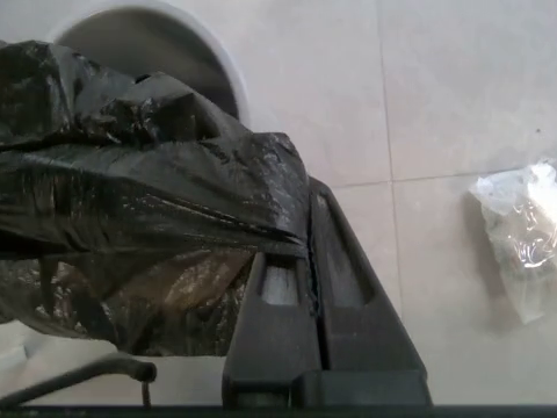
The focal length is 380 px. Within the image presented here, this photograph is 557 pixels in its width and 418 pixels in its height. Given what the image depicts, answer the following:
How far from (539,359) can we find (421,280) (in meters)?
0.171

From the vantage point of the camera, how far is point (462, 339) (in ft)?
1.641

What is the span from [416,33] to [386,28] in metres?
0.037

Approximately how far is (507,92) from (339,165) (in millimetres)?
223

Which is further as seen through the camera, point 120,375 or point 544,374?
point 120,375

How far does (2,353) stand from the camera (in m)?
0.675

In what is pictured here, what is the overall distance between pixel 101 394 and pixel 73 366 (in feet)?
0.234

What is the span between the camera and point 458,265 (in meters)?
0.494

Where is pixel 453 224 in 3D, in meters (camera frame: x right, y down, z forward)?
(0.229, 0.020, 0.491)

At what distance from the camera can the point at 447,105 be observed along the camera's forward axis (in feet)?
1.577

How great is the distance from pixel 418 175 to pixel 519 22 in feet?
0.706

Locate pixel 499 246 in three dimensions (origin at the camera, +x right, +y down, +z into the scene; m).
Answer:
(0.262, 0.045, 0.444)

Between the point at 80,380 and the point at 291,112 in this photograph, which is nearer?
the point at 291,112

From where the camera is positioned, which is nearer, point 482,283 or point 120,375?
point 482,283

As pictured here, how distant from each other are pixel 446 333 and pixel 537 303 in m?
0.122

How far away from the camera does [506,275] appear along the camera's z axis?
44.8 centimetres

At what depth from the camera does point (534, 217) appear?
410mm

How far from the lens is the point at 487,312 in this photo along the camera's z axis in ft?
1.605

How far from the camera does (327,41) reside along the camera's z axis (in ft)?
1.685

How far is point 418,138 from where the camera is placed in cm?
49.4

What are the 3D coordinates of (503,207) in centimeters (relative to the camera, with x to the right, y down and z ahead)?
(25.5, -0.2, 42.5)
